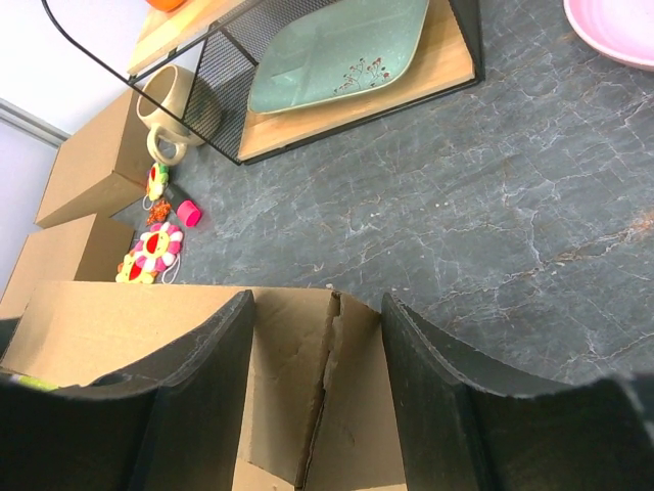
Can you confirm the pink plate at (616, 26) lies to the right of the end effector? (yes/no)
yes
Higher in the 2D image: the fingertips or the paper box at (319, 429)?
the fingertips
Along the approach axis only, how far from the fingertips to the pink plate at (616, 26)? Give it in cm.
approximately 22.0 cm
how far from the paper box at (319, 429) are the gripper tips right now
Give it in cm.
approximately 4.6 cm
